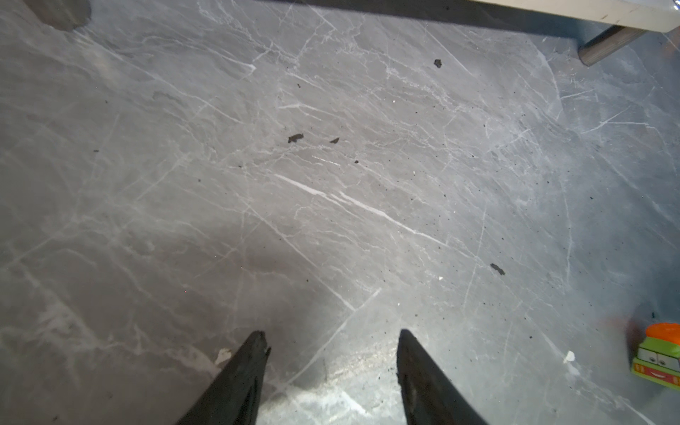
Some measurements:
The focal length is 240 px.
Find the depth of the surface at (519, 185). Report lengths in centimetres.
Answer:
Approximately 20.1 cm
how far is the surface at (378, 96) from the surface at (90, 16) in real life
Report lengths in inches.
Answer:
Approximately 6.7 in
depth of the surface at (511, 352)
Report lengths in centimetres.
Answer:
Approximately 16.7 cm
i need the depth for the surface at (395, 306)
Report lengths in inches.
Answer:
Approximately 5.8 in
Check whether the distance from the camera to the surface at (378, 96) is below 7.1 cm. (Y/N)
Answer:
N
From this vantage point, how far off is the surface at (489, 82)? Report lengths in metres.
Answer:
Approximately 0.214 m
